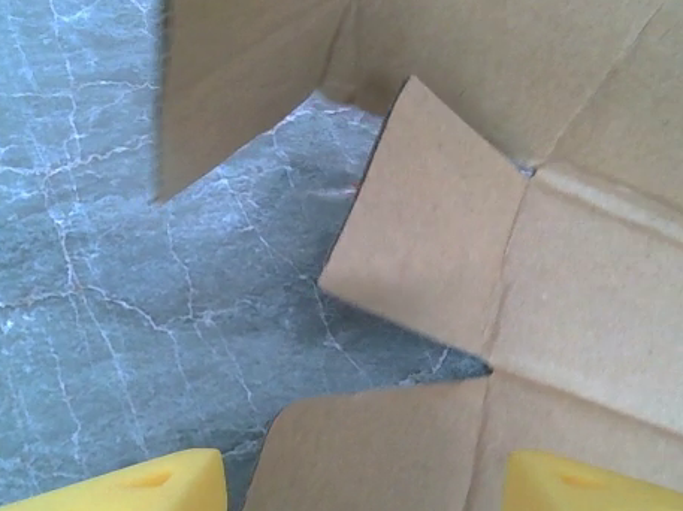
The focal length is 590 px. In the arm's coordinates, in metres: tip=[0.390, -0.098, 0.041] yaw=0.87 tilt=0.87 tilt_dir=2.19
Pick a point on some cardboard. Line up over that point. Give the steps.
Cardboard: at (643, 289)
Going straight down, the gripper lands at: (325, 483)
Error right in the picture ~ 0.081 m
Error up in the picture ~ 0.046 m
Picture right, in the arm's axes = (cos(yaw), sin(yaw)) = (cos(0.87), sin(0.87)) = (0.645, 0.764)
Picture up, in the arm's axes = (-sin(yaw), cos(yaw)) = (-0.764, 0.645)
Move = error right * picture right + error up * picture up = 0.081 * (0.645, 0.764) + 0.046 * (-0.764, 0.645) = (0.017, 0.092) m
New position = tip + move = (0.390, -0.098) + (0.017, 0.092) = (0.407, -0.006) m
Distance to move = sqrt(0.017**2 + 0.092**2) = 0.094 m
Already lined up (within 0.02 m)? 0.094 >= 0.02, so no
